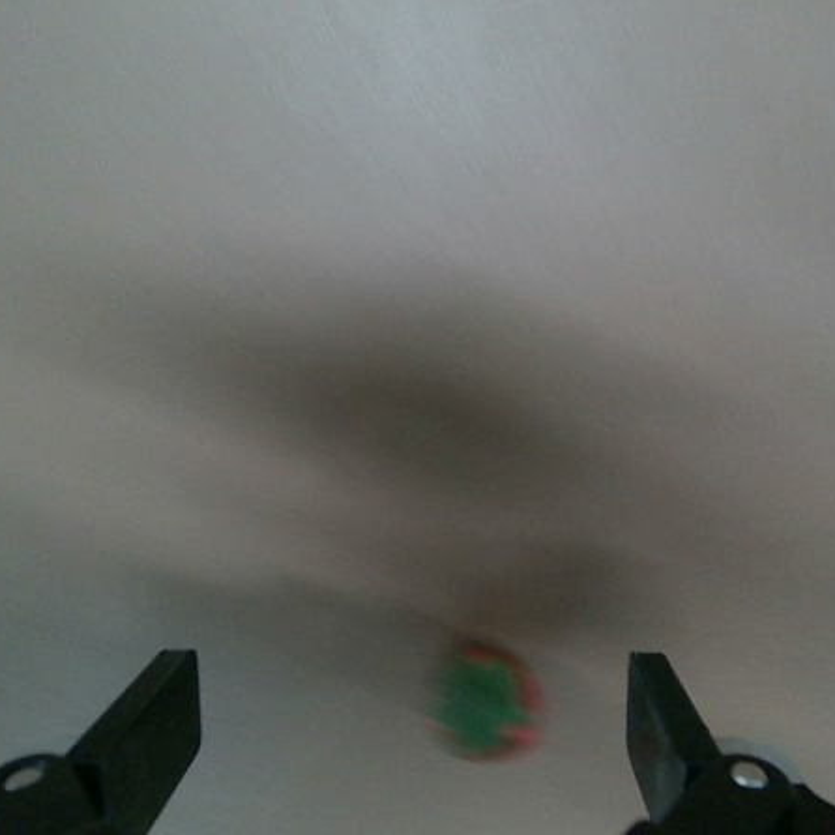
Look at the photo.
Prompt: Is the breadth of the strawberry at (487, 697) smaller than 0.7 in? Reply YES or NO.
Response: NO

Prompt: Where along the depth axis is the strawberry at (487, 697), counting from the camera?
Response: 8.9 in

